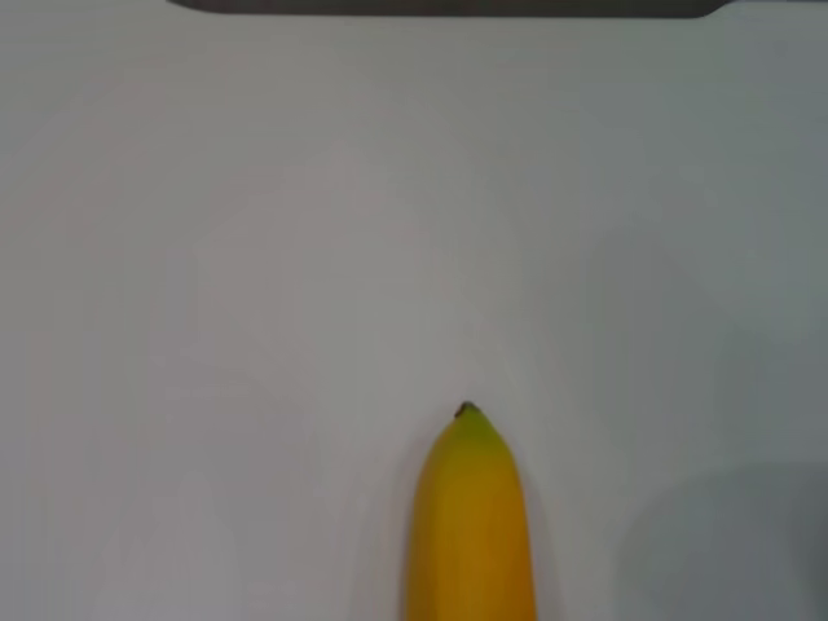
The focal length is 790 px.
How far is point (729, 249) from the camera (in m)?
0.354
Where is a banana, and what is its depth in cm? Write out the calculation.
Location: (470, 556)
Opposite edges: (413, 511), (524, 511)
Apparent size = 524 − 413 = 111 px
Actual size ≈ 3.3 cm
Depth = focal length × actual size ÷ apparent size = 790 × 3.3 ÷ 111 = 23.5 cm
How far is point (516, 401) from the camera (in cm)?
28.4
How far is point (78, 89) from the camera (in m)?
0.355
